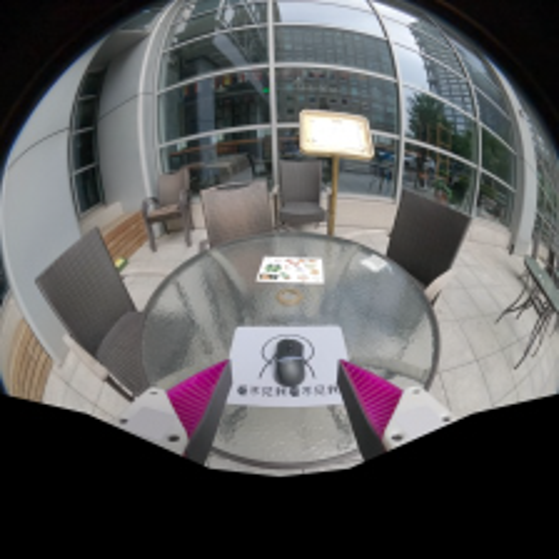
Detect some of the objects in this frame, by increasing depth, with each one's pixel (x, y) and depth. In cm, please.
1. black computer mouse: [290, 355], 42.9 cm
2. white printed paper: [250, 353], 47.8 cm
3. black metal table: [390, 328], 51.4 cm
4. beige ring: [290, 298], 63.2 cm
5. colorful sticker sheet: [298, 270], 74.5 cm
6. brown wicker chair: [427, 235], 109.8 cm
7. brown wicker chair: [233, 210], 152.1 cm
8. wooden bench: [126, 235], 250.0 cm
9. brown wicker chair: [300, 183], 253.1 cm
10. brown wicker chair: [170, 200], 277.7 cm

